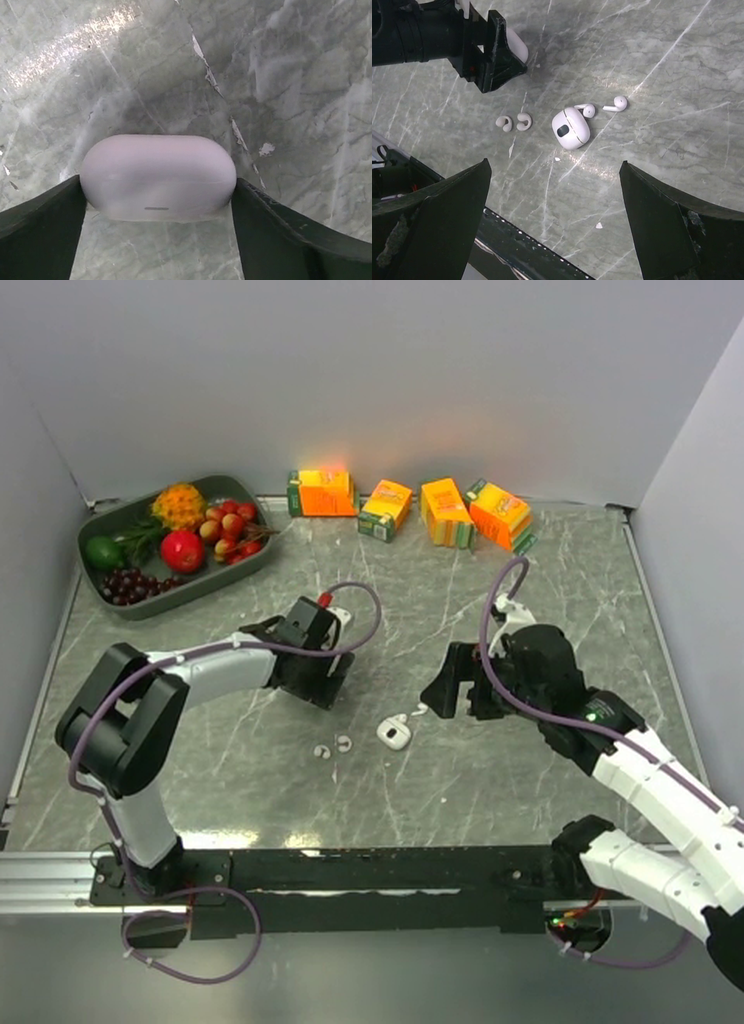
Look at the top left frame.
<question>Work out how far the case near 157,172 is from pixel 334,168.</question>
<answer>89 millimeters</answer>
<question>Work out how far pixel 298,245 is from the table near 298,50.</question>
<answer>88 millimeters</answer>
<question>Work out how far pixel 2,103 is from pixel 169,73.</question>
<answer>76 millimeters</answer>
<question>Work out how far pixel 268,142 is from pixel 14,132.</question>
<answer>119 millimeters</answer>
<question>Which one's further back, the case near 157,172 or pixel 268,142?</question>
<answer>Pixel 268,142 is deeper.</answer>
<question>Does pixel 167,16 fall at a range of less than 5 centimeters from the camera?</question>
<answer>No</answer>
